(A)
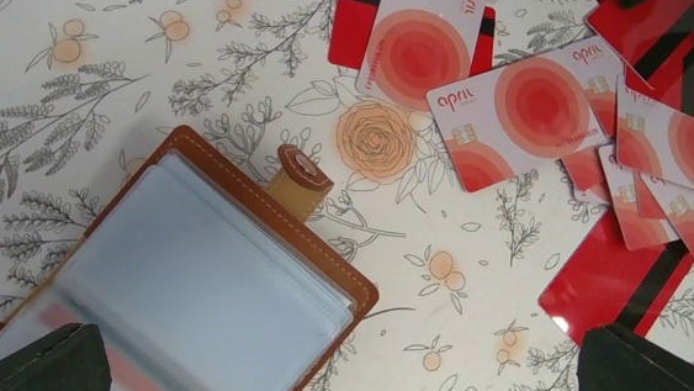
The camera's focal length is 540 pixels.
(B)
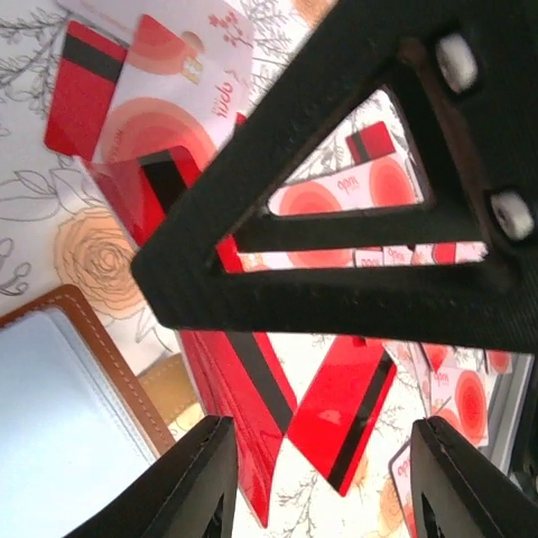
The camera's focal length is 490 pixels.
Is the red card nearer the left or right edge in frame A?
right
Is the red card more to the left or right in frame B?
left
